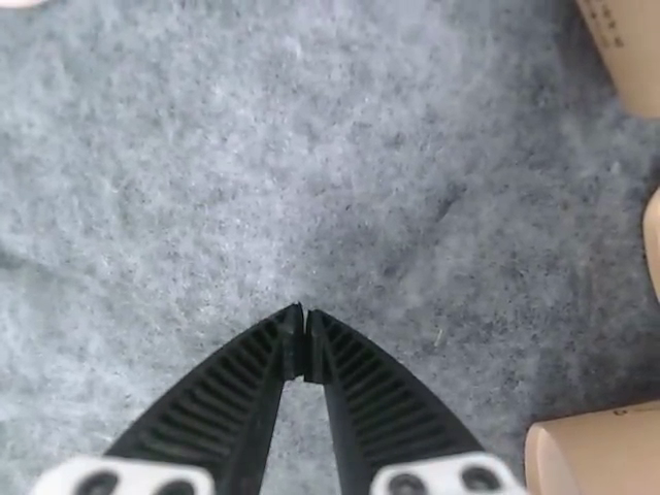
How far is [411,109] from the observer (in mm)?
131

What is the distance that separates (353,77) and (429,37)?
0.077 feet

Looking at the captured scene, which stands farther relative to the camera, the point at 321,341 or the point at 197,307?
the point at 197,307

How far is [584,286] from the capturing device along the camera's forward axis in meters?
0.141

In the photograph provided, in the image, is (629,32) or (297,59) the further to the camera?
(297,59)

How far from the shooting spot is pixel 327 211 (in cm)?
13.5

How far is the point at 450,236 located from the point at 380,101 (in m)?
0.044

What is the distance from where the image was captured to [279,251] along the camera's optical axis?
5.35 inches

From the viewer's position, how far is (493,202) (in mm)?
136

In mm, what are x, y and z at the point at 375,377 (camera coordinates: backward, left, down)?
(-101, -8, 28)

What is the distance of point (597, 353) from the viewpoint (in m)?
0.144

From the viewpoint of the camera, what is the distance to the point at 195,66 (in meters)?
0.126

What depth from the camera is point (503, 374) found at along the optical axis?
144mm

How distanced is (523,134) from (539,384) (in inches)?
3.00

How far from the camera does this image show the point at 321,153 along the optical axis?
0.132 metres

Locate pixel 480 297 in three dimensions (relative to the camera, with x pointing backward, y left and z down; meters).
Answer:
(-0.140, -0.042, 0.015)

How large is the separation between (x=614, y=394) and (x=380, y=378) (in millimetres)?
92

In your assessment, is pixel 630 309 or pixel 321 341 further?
pixel 630 309

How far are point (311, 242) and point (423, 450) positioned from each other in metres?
0.069

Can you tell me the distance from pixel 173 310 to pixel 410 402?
77 millimetres

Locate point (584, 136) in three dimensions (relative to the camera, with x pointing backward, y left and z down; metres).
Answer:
(-0.133, -0.070, -0.032)
